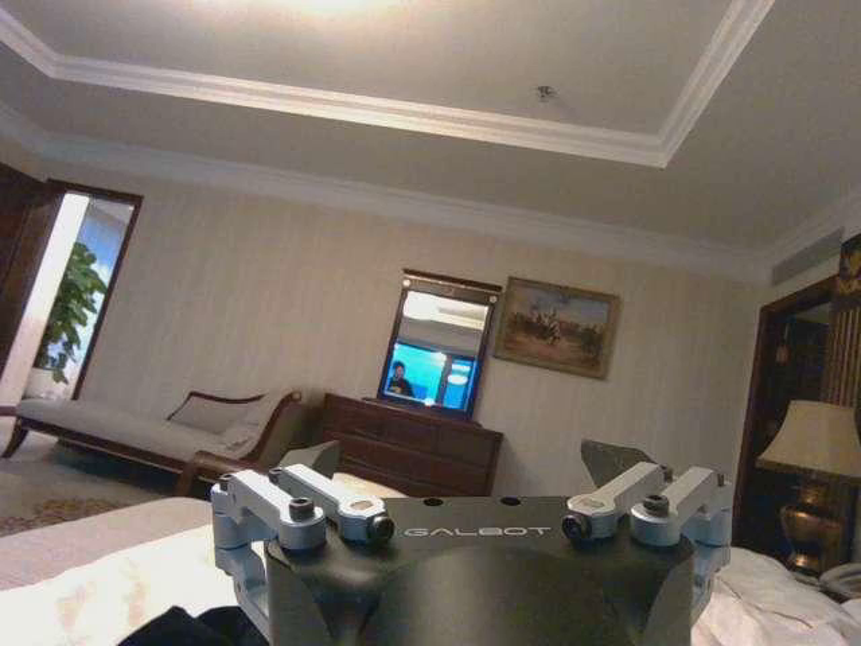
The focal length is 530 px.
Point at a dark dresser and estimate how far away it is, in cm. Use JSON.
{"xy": [420, 454], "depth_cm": 321.7}
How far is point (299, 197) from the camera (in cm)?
412.6
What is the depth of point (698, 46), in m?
2.155
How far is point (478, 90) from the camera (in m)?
2.771
